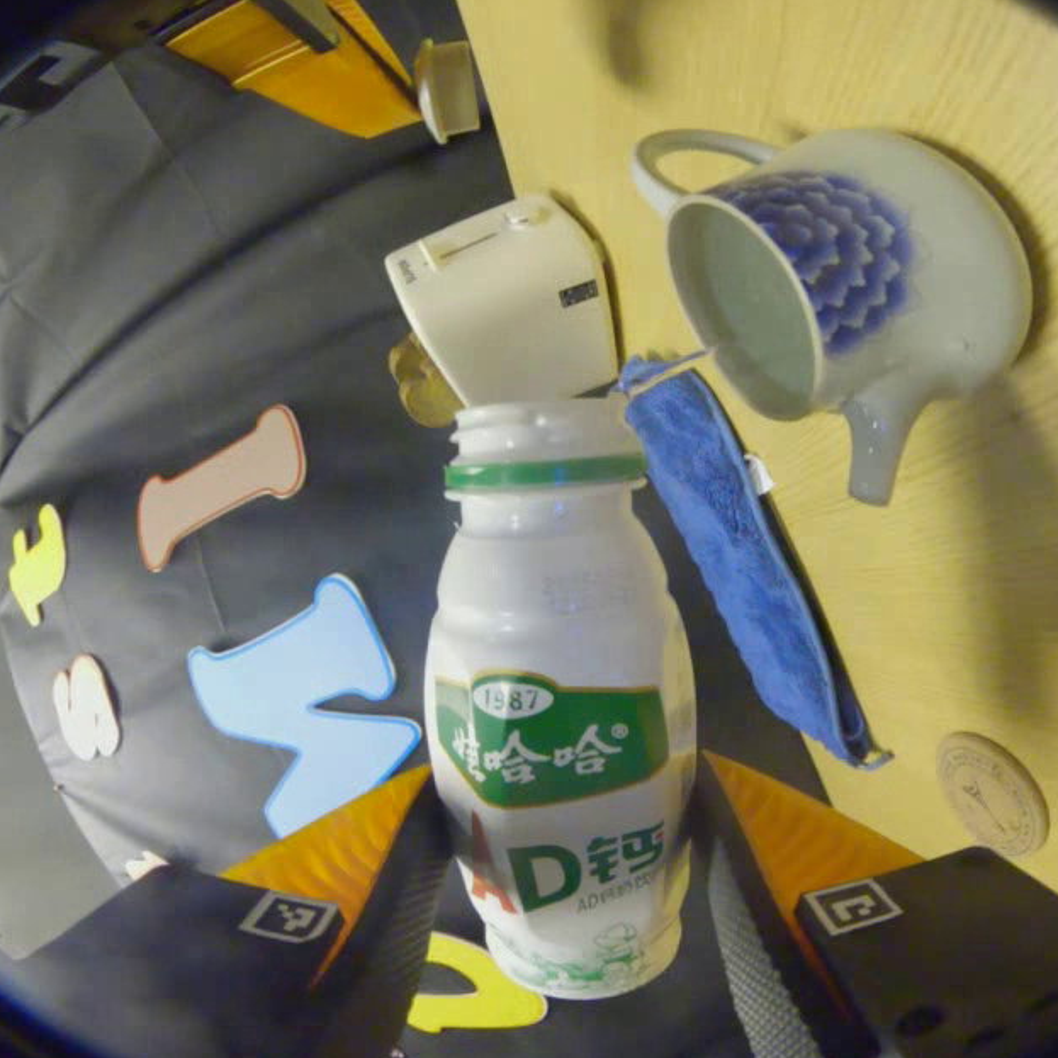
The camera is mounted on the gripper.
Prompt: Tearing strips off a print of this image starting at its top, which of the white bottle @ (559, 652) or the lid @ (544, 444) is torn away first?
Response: the lid

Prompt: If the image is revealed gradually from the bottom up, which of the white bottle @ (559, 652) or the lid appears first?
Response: the white bottle

